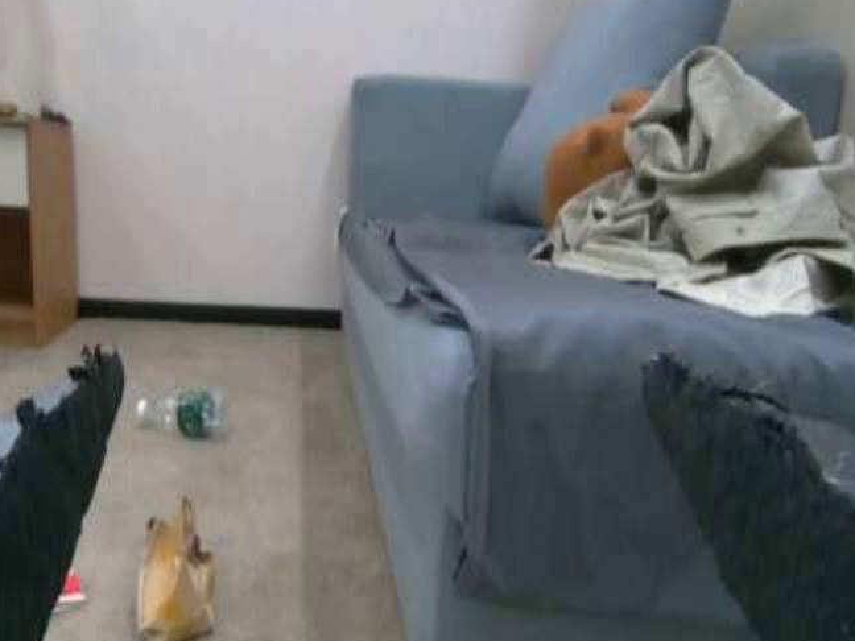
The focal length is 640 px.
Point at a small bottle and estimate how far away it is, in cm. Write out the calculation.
Position in the image: (190, 413)
Edges: (136, 413), (222, 413)
Span in the image = 222 - 136 = 86 px
Actual span ≈ 17.5 cm
Depth = focal length · actual span / span in the image = 640 · 17.5 / 86 = 130.2 cm
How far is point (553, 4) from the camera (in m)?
1.926
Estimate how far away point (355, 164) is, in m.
1.847
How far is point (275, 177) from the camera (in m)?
1.980
